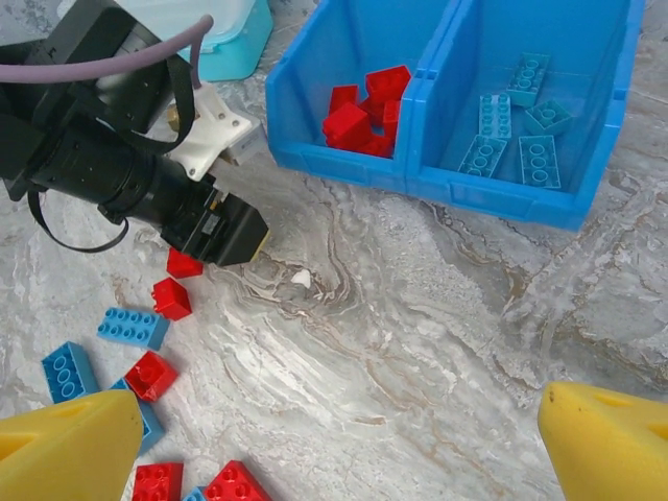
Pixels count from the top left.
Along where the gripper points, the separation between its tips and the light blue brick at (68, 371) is 24 cm.
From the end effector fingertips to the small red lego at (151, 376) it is 33 cm.
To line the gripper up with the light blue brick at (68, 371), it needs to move 26 cm to the left.
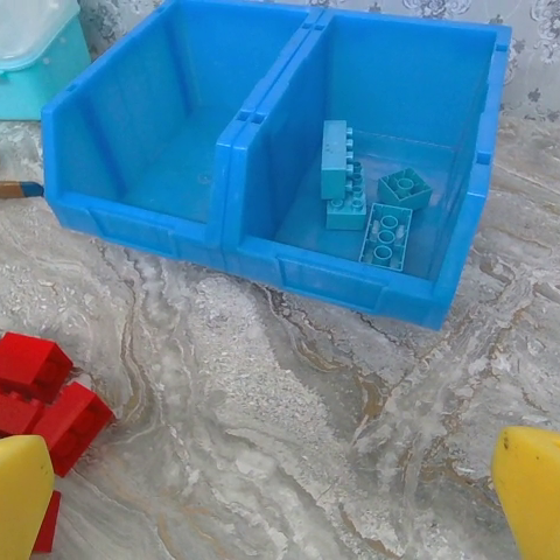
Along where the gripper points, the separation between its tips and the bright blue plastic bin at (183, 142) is 42 cm.
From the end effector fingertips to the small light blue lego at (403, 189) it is 32 cm.
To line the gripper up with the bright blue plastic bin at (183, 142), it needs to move 8 cm to the left.
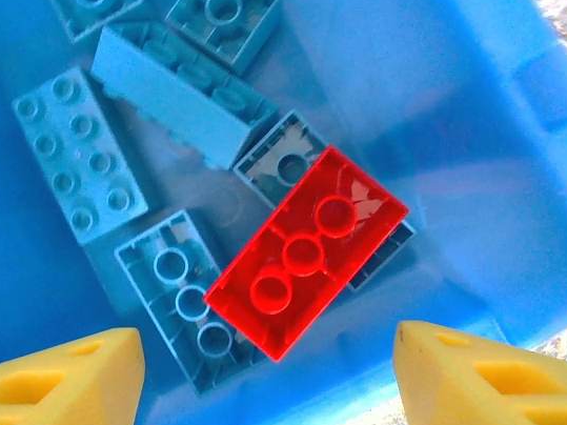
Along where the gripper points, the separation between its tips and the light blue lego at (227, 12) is 10 cm.
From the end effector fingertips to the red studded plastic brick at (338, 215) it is 5 cm.
